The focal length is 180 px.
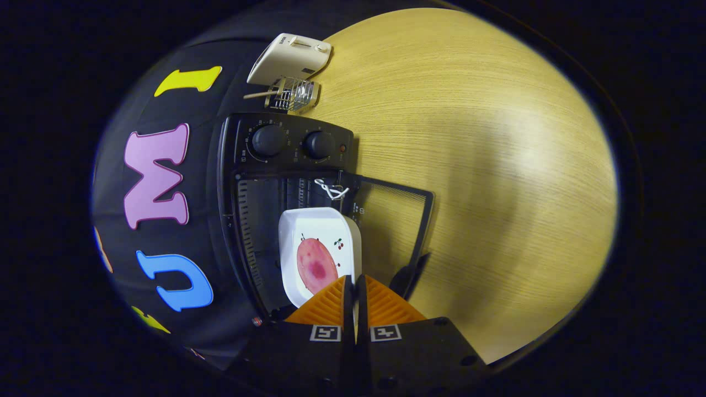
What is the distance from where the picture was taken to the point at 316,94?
0.31 m

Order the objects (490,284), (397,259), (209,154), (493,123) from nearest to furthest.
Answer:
(493,123) < (490,284) < (397,259) < (209,154)

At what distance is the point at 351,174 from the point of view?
9.28 inches

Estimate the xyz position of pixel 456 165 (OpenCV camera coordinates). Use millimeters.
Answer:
(108, -51, 174)

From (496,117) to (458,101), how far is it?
50 millimetres

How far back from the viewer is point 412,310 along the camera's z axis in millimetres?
85

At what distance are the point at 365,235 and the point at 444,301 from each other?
0.17 meters

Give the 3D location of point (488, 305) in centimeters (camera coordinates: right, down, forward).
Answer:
(17.1, 15.0, 15.3)

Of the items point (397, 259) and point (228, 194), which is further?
point (397, 259)

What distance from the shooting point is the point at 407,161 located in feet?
0.71

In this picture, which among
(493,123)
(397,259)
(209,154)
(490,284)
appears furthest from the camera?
(209,154)

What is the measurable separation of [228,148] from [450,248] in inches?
10.71

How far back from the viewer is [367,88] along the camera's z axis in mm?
232

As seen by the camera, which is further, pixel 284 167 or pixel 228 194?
pixel 284 167

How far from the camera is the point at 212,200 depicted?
44.7cm

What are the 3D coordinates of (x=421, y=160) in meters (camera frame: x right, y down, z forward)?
(0.076, -0.062, 0.203)

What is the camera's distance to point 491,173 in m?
0.15

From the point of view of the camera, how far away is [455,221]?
18.5 cm

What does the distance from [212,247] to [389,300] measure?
652 mm

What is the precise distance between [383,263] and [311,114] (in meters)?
0.37

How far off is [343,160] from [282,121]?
0.11 m

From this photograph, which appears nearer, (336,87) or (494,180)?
(494,180)

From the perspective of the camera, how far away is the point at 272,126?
150 millimetres
